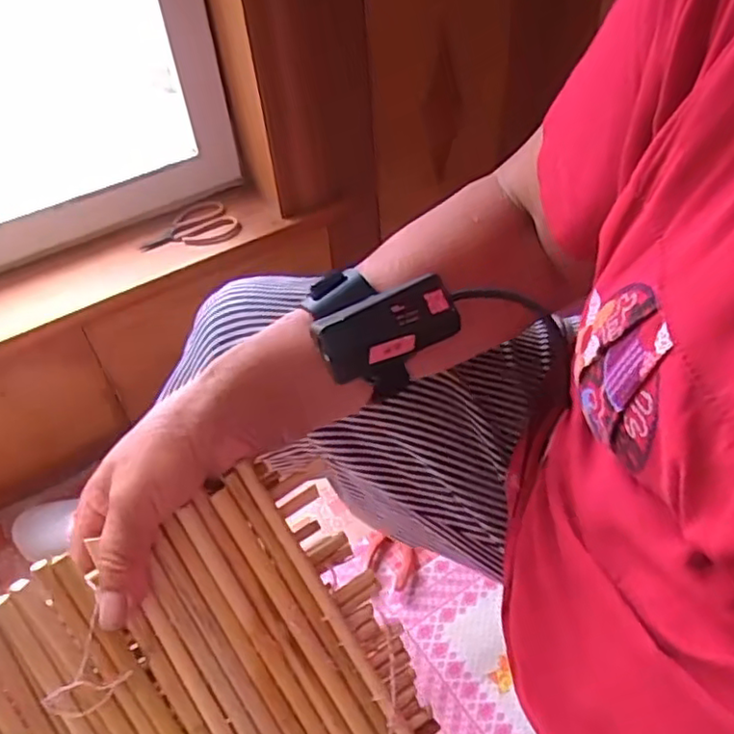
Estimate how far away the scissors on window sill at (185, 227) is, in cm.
84.4
